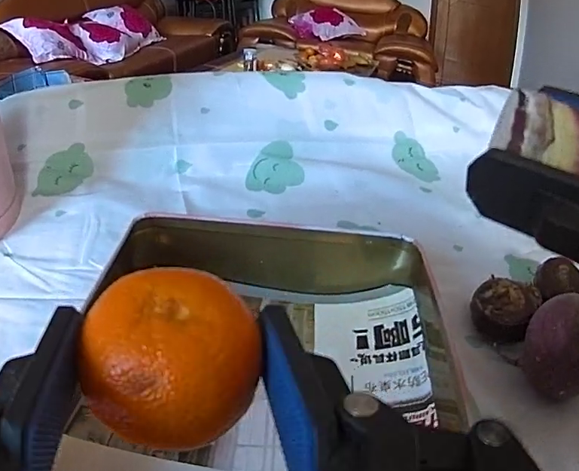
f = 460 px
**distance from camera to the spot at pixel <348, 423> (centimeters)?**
7.9

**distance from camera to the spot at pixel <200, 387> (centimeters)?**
9.4

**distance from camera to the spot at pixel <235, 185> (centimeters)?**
36.5

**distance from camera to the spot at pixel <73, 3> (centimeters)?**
248.6

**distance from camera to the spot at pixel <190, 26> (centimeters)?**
321.5

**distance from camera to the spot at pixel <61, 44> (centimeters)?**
199.4

